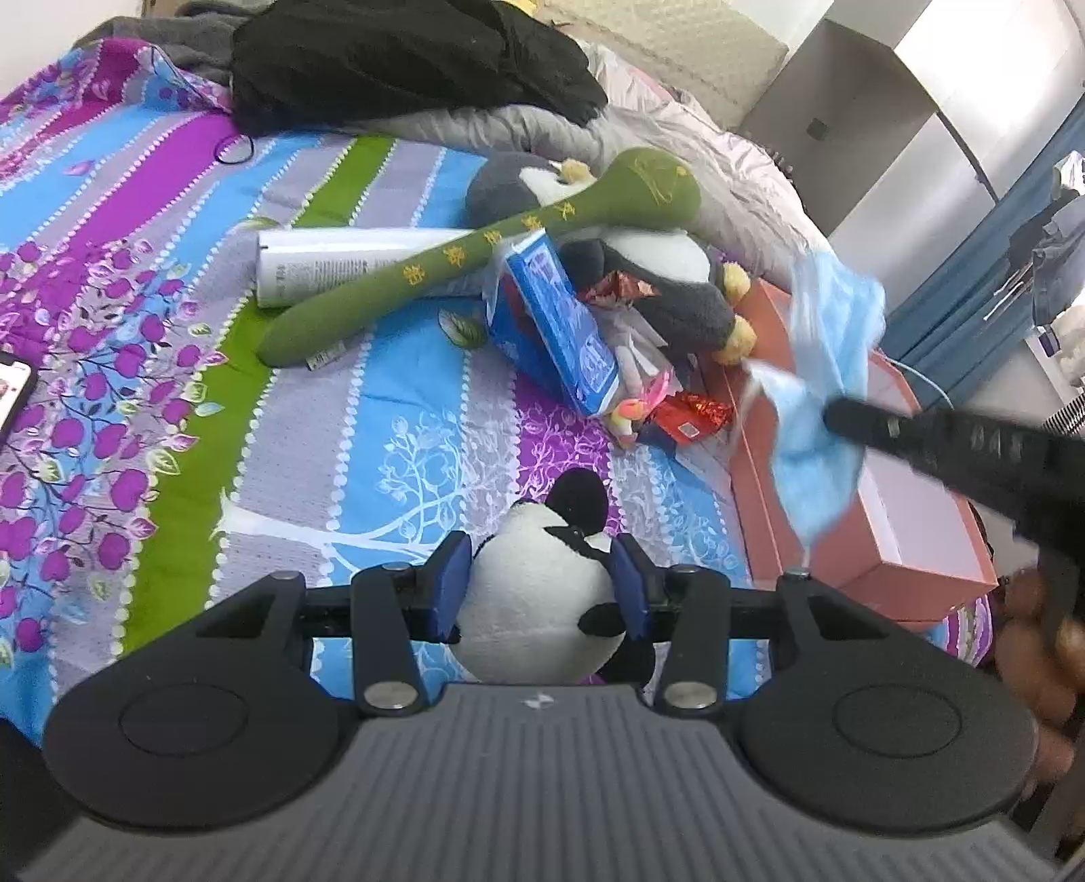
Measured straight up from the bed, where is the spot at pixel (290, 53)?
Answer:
9.5 cm
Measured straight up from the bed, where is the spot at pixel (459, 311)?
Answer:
0.0 cm
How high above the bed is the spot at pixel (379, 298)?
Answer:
3.0 cm
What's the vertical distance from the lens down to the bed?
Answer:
27.6 cm
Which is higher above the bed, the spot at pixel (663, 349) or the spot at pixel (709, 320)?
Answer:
the spot at pixel (709, 320)
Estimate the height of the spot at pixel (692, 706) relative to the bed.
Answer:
22.5 cm
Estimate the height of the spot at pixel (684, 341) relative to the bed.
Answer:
5.1 cm
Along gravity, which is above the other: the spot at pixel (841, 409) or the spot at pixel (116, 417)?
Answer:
the spot at pixel (841, 409)
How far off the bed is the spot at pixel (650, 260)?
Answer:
8.4 cm
